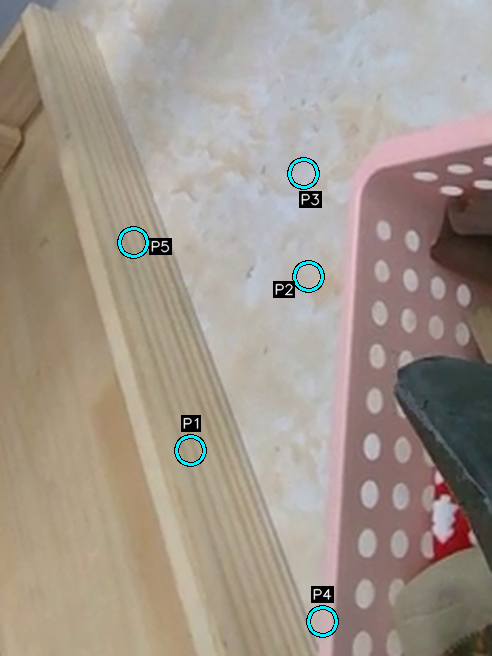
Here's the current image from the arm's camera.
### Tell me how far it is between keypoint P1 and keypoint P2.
9.8 centimetres.

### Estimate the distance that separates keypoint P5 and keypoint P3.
11.3 centimetres.

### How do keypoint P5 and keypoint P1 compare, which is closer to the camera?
Keypoint P1.

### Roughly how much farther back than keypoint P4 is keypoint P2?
14.7 centimetres.

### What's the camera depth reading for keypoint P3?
46.8 centimetres.

